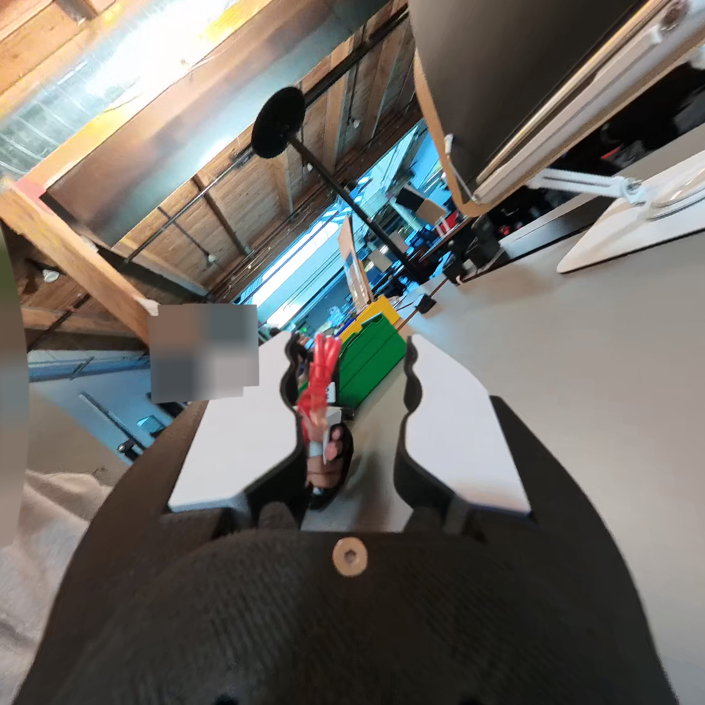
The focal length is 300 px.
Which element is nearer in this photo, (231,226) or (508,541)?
(508,541)

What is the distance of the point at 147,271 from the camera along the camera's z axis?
4.214m

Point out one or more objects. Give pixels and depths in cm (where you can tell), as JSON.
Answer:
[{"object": "cable", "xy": [322, 366]}, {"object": "green bin", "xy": [373, 362], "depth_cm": 61.9}, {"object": "yellow bin", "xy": [366, 316]}, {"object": "monitor", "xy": [515, 95], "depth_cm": 27.1}]

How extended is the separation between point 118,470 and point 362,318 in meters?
3.997

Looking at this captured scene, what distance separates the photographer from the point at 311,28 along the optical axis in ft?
7.431

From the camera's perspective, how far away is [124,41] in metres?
1.553

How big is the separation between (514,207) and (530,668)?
240.6 cm

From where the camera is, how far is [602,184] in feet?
1.119

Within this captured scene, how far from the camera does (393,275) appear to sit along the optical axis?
173.19 inches

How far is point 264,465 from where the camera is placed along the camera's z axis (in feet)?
0.228

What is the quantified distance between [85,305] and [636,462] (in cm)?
520.1

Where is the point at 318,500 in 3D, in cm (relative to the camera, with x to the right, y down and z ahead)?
(-4.2, 18.2, 36.4)

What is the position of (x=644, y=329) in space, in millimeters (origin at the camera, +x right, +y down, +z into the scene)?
(202, -16, 204)

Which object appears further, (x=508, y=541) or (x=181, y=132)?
(x=181, y=132)

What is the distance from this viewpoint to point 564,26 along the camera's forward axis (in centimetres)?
21.7

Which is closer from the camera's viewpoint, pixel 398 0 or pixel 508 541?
pixel 508 541

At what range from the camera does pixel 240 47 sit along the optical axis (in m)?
2.192

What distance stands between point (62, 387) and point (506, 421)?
16.804 feet
